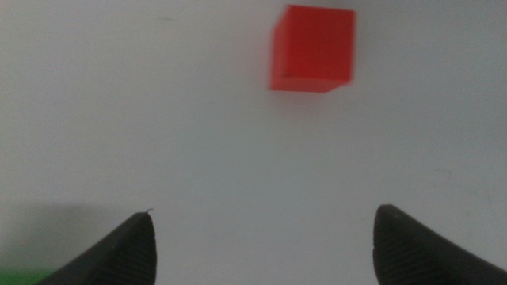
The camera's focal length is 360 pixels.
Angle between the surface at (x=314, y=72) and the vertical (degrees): 74
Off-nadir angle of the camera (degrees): 7
